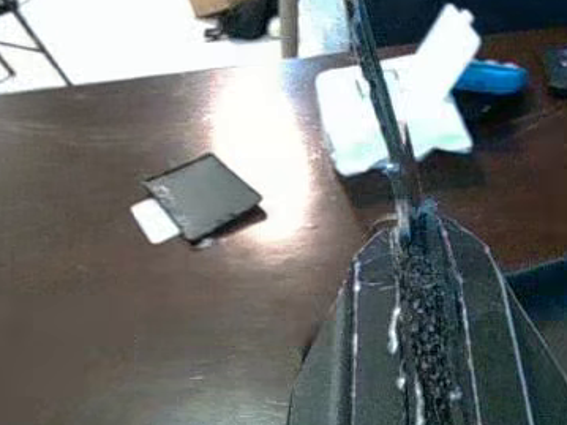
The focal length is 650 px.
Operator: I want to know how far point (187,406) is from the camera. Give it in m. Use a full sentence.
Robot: Relative to the camera, point (187,406) sits at a depth of 0.323m.
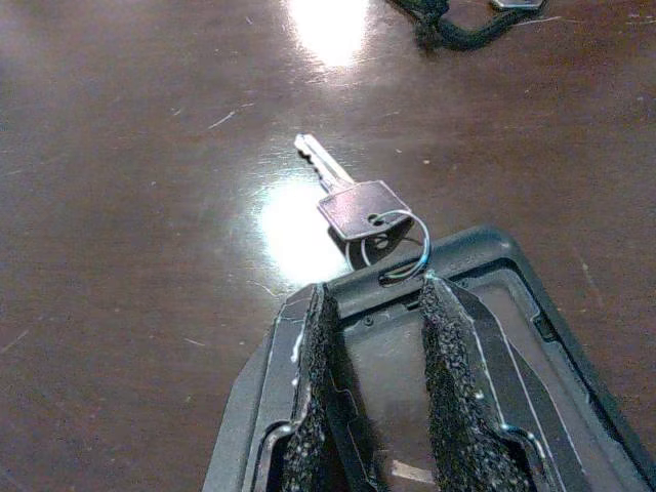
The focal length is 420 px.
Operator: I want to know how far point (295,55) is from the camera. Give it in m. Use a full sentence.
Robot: Relative to the camera, point (295,55) sits at a depth of 0.174m.
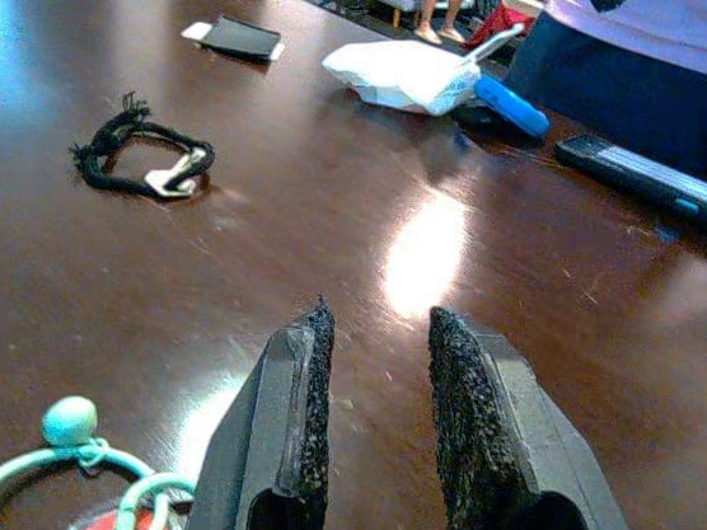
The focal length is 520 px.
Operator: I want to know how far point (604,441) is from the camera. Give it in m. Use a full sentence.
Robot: Relative to the camera, point (604,441) sits at a depth of 0.194m.
